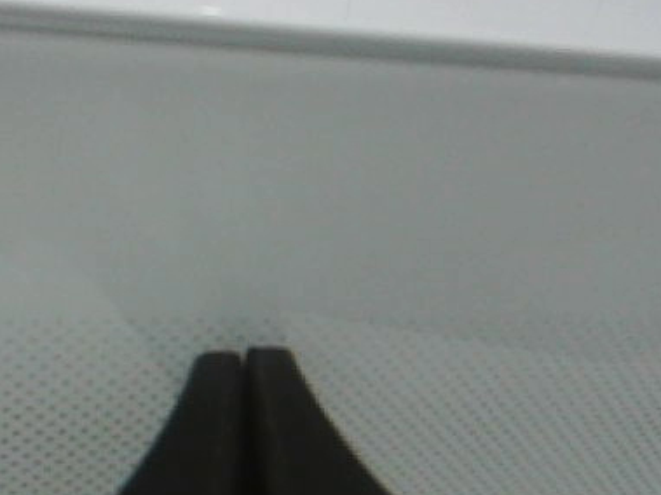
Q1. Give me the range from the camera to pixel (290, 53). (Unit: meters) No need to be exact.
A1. 0.10 meters

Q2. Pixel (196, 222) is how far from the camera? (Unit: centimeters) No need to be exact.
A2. 11 centimeters

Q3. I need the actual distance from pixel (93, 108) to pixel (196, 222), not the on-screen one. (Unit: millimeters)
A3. 21 millimeters

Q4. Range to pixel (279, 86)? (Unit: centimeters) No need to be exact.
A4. 10 centimeters

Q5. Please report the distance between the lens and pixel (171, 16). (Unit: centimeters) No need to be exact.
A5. 10 centimeters

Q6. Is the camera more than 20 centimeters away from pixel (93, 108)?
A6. No

